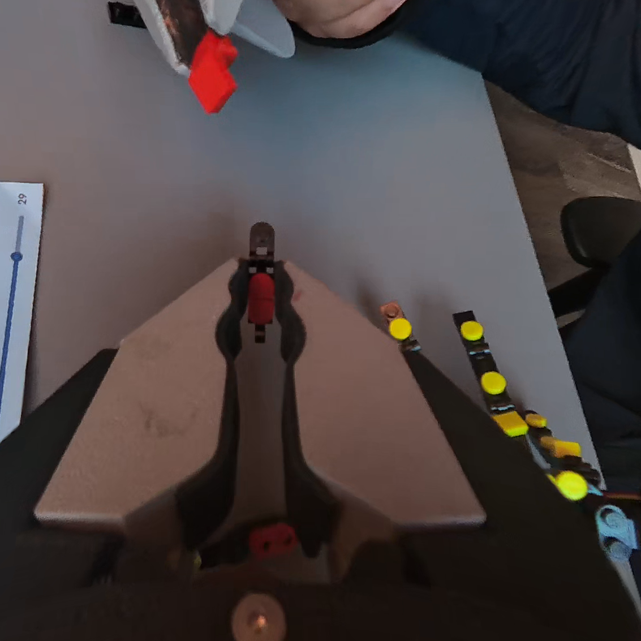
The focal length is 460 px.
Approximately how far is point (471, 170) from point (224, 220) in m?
0.174

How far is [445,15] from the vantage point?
265mm

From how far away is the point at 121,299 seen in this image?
0.479ft

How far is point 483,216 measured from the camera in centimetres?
27.6

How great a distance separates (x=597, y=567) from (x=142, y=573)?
58 millimetres

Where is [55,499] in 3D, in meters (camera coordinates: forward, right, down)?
(0.063, -0.039, 0.026)

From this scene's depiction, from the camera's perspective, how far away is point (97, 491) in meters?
0.065

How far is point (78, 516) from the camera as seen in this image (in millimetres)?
61

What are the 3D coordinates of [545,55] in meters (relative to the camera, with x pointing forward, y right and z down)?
(0.289, 0.132, -0.160)

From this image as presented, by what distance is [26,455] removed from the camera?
0.068m

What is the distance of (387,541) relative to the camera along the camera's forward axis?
0.214ft

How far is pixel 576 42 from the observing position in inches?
11.29

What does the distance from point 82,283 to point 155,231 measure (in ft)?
0.110

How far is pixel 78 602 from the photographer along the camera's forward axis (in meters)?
0.049

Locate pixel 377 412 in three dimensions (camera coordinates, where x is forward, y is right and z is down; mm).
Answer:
(83, 9, 16)

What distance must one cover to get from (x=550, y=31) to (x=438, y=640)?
32.5 cm
